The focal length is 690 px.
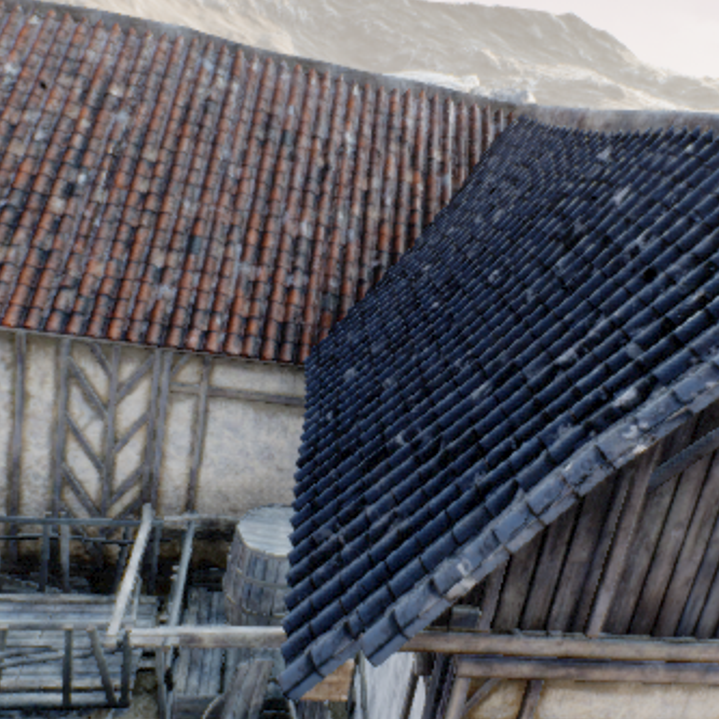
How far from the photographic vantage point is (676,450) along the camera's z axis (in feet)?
11.4

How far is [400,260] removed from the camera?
807cm

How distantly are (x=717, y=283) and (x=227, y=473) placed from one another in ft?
19.7

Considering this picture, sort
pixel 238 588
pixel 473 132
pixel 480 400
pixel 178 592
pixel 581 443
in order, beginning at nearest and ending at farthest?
pixel 581 443 < pixel 480 400 < pixel 178 592 < pixel 238 588 < pixel 473 132

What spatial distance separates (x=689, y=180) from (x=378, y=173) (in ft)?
16.2

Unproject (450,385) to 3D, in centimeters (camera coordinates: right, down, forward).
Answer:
(63, 16, 462)

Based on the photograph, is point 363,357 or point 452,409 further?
point 363,357

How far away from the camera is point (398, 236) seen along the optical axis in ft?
26.9

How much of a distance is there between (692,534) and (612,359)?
1.13 metres

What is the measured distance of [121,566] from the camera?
7914 mm

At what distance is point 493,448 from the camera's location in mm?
3759

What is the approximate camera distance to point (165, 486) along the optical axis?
26.5ft

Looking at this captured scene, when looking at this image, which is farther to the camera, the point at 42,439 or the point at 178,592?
the point at 42,439

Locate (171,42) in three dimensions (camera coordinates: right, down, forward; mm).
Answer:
(-2342, -4056, 8883)

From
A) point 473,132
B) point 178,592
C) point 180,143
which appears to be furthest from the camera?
point 473,132

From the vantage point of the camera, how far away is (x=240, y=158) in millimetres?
8353

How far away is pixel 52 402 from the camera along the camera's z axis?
7635 mm

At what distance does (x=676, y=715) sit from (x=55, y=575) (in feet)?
22.0

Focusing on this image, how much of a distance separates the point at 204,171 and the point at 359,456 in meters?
4.80

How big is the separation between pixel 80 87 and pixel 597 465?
25.5 feet

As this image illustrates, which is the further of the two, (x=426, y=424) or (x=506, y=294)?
(x=506, y=294)

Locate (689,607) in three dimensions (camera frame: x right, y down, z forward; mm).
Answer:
(1916, 1426, 3883)

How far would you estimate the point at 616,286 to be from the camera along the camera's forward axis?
13.1ft
